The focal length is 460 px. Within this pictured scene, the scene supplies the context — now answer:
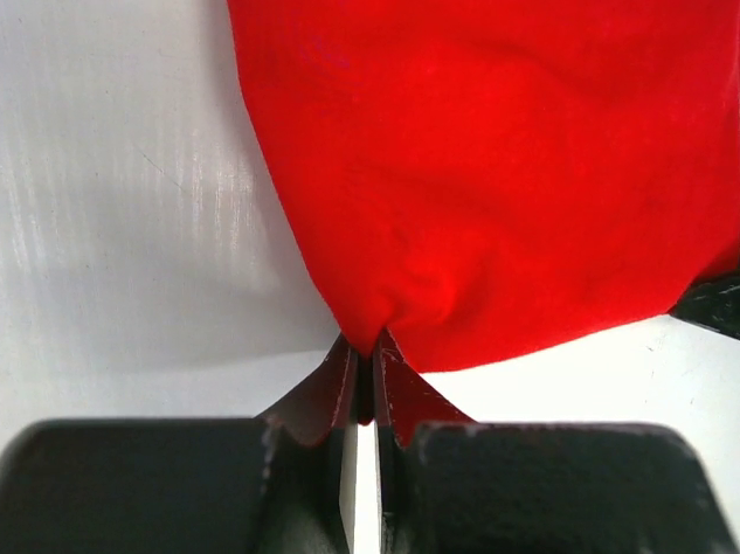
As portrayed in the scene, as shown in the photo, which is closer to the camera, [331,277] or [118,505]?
[118,505]

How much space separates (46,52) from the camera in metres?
0.103

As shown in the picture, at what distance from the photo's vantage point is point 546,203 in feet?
0.513

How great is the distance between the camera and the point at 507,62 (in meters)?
0.138

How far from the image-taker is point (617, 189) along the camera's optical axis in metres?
0.162

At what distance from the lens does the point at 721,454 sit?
250 millimetres

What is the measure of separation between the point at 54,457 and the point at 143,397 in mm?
109

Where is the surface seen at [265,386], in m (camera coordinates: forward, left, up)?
(0.141, 0.033, -0.034)

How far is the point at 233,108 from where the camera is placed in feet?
0.394

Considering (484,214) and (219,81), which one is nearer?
(219,81)

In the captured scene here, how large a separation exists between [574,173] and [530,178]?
0.018 metres

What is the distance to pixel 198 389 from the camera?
13.3 cm

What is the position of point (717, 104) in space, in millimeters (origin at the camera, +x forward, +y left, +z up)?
(159, -121, 60)

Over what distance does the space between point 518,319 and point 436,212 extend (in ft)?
0.179

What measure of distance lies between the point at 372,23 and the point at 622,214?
4.36 inches

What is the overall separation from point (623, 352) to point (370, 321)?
129mm

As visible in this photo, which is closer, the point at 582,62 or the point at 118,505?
the point at 118,505

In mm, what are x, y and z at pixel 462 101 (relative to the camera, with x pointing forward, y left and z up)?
(137, -27, 52)

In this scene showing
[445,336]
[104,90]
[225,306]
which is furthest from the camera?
[445,336]

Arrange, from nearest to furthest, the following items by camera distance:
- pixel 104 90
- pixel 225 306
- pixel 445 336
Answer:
pixel 104 90 < pixel 225 306 < pixel 445 336

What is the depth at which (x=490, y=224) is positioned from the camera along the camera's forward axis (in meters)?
0.153

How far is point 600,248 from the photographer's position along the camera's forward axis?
168mm
